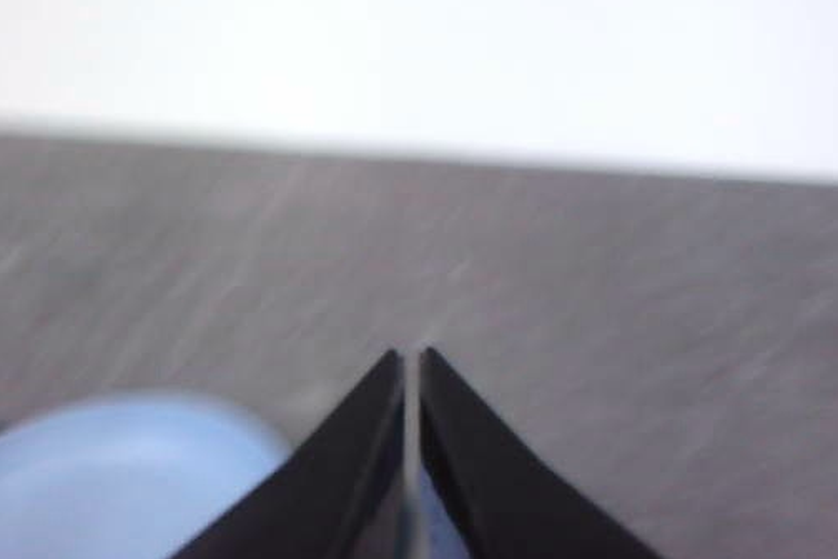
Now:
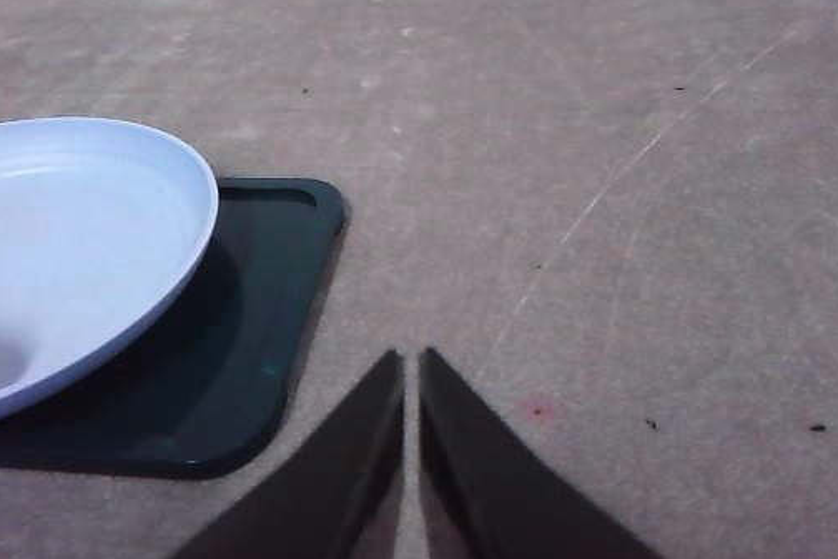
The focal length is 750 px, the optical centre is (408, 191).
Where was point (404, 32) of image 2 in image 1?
[456, 273]
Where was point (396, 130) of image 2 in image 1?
hidden
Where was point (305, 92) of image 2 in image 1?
[367, 348]
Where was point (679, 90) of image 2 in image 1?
[714, 377]
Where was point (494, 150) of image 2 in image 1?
[548, 446]
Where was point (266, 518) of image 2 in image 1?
on the gripper
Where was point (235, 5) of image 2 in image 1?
[295, 221]
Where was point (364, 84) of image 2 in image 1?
[422, 338]
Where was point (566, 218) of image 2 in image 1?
hidden
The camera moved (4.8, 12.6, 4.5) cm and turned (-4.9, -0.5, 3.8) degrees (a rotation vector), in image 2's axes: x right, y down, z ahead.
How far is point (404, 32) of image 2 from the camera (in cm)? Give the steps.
In image 1: (456, 273)
Lens distortion: small
With the camera's turn undone = (456, 273) rotated by (4.9, 0.5, -3.8) degrees = (465, 205)
Disparity in y = 205 - 32 = 173 px
Pixels from centre = 205 - 191 = 14 px
Depth = (focal length * move down - pixels from centre * move ahead) / disparity = (750 * 12.6 - 14 * 4.5) / 173 = (9450 - 63) / 173 = 9387 / 173 = 54.3 cm
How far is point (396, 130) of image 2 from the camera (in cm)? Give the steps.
In image 1: hidden, so can't triangulate
Estimated depth ≈ 42.8 cm
